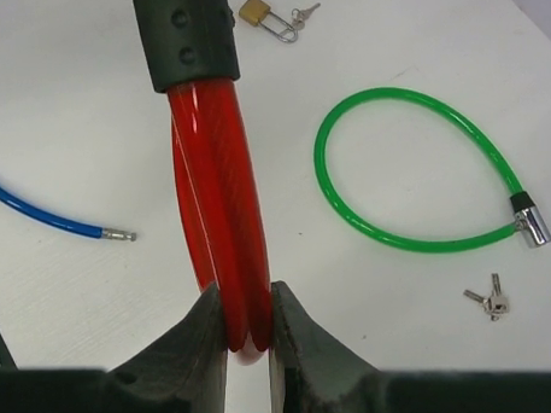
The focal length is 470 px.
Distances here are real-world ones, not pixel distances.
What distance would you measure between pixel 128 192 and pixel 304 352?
0.431 metres

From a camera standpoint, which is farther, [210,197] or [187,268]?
[187,268]

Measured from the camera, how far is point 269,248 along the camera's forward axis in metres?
0.479

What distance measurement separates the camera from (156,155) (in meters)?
0.503

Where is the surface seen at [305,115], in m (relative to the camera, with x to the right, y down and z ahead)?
(0.033, -0.101, 0.534)

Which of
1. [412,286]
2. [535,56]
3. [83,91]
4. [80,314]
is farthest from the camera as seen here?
[535,56]

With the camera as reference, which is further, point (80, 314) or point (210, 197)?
point (80, 314)

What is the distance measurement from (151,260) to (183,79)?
0.385 m

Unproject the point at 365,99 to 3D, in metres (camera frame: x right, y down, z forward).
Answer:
(0.100, -0.119, 0.541)

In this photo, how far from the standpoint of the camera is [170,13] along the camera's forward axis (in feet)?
0.328

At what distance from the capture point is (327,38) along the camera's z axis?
57.2 centimetres

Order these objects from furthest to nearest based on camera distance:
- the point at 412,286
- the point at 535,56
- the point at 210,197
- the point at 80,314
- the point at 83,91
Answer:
1. the point at 535,56
2. the point at 83,91
3. the point at 412,286
4. the point at 80,314
5. the point at 210,197

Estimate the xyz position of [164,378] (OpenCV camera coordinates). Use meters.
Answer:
(-0.017, 0.027, 0.072)

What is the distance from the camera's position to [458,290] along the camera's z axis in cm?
48.1

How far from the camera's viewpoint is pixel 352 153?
523 mm

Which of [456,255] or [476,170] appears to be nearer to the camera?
[456,255]

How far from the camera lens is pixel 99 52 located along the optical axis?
541 millimetres

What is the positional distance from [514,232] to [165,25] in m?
0.482

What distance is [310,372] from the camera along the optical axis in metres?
0.076

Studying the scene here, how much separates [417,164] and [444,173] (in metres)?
0.030

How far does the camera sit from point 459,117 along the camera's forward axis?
0.536m

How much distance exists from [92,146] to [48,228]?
0.324 ft

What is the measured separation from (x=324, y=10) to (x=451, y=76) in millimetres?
170
